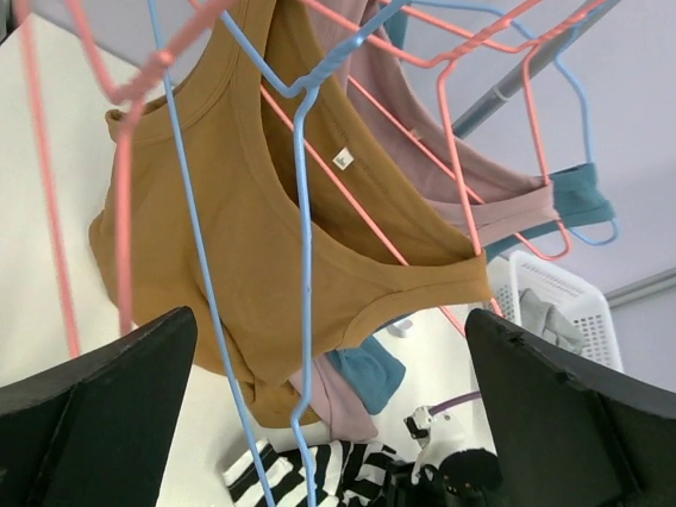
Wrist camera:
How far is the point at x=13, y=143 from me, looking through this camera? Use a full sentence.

Looking through the camera, the point at x=13, y=143 is about 556 millimetres away.

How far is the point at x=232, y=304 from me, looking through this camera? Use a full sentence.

Looking through the camera, the point at x=232, y=304 is about 506 millimetres away.

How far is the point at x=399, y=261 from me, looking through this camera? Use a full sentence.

Looking through the camera, the point at x=399, y=261 is about 368 millimetres away.

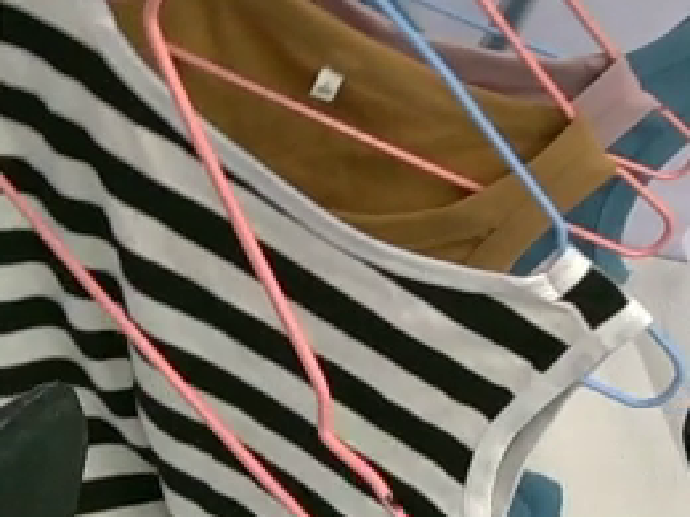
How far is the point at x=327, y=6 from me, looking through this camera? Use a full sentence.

Looking through the camera, the point at x=327, y=6 is about 507 millimetres away.

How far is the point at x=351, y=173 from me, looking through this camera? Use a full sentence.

Looking through the camera, the point at x=351, y=173 is about 521 millimetres away.

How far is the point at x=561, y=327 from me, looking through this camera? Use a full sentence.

Looking through the camera, the point at x=561, y=327 is about 416 millimetres away.

